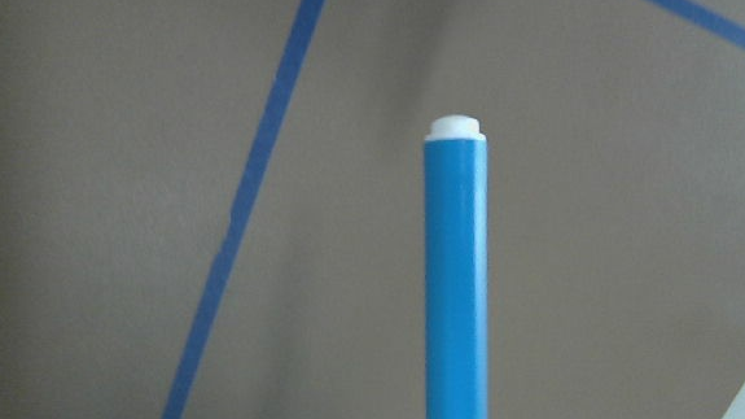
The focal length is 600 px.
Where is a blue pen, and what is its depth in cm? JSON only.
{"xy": [454, 144], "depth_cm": 13.9}
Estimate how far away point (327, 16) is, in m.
0.280
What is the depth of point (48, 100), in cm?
26.1
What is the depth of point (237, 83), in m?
0.281
